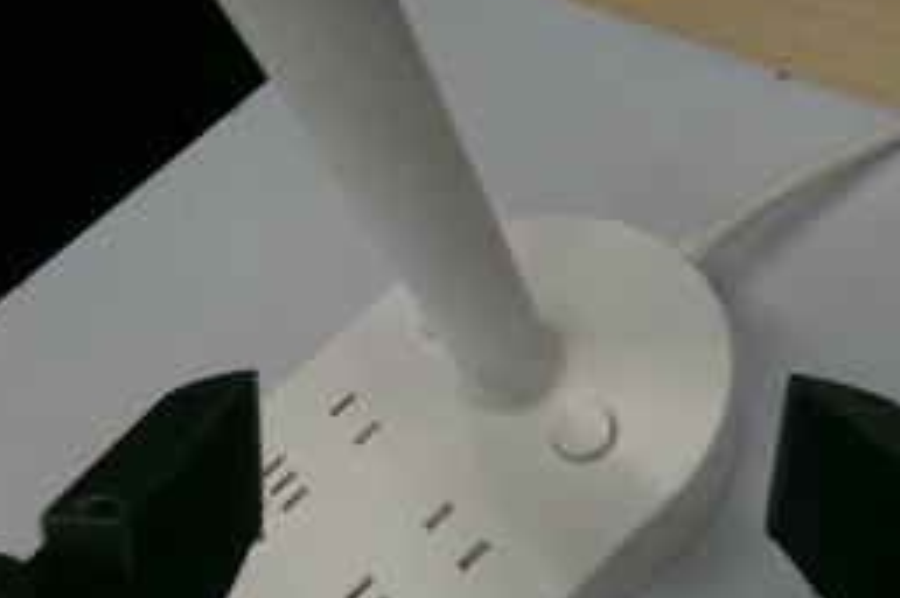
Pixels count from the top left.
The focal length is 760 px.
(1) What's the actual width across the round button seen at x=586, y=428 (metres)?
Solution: 0.014m.
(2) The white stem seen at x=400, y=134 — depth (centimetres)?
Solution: 11.6cm.
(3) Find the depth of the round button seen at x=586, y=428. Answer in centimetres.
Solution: 16.7cm.
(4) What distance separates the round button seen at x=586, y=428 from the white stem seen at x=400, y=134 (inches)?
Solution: 3.2in.
